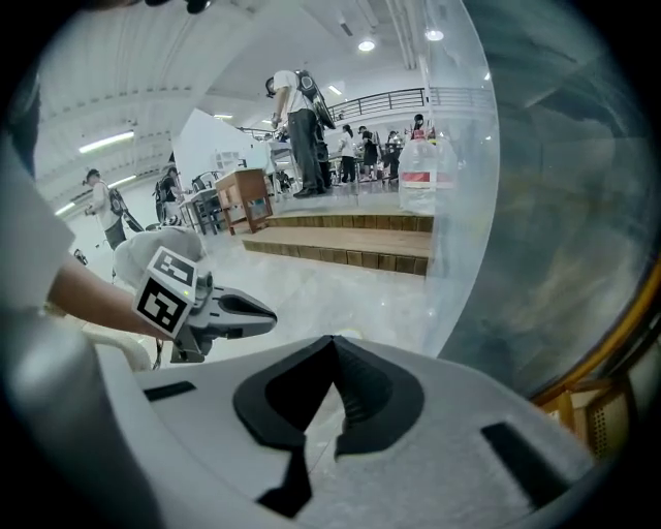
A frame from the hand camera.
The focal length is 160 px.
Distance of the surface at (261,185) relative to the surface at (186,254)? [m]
I get 1.155 m.
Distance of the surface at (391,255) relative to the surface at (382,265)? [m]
I get 0.072 m.
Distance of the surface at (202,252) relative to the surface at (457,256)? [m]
I get 2.127 m.
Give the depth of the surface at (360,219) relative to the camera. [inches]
The depth is 42.0 in.
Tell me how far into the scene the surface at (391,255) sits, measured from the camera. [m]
0.719 m.
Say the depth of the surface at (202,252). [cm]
Estimated at 150.2 cm.
